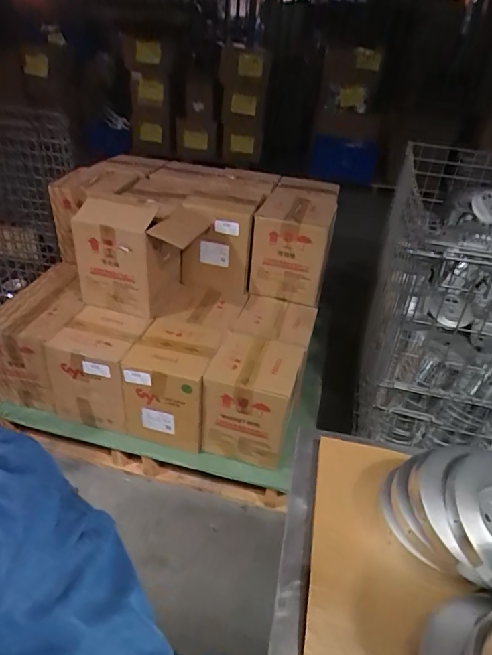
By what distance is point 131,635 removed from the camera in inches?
11.58

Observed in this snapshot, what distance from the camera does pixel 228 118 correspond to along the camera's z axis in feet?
8.552

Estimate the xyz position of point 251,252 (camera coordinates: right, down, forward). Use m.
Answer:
(0.017, -0.224, 1.366)

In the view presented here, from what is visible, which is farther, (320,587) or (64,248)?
(64,248)

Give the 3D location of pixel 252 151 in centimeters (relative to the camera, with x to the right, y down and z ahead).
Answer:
(3.5, -98.1, 255.2)

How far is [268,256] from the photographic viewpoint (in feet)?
4.522

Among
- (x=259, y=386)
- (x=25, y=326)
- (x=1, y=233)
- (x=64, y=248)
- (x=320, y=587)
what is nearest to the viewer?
(x=320, y=587)

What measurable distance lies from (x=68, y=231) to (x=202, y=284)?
455 mm

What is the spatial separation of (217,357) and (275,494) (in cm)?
41.8

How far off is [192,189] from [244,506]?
96.4cm

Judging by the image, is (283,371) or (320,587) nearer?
(320,587)

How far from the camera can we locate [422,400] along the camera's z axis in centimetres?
110.5

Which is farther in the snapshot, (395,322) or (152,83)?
(152,83)

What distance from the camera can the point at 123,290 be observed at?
126.5cm

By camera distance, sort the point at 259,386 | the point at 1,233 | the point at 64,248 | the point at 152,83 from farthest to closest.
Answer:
the point at 152,83, the point at 1,233, the point at 64,248, the point at 259,386

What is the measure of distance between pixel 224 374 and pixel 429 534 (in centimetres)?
78.1

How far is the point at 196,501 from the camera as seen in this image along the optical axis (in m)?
1.273

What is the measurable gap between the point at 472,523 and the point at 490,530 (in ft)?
0.051

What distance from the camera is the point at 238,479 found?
1.231 metres

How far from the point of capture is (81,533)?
1.034ft

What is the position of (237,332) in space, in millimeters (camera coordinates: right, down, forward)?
(-24, 14, 1293)

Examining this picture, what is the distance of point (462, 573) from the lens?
0.406 meters

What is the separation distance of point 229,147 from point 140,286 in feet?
5.842
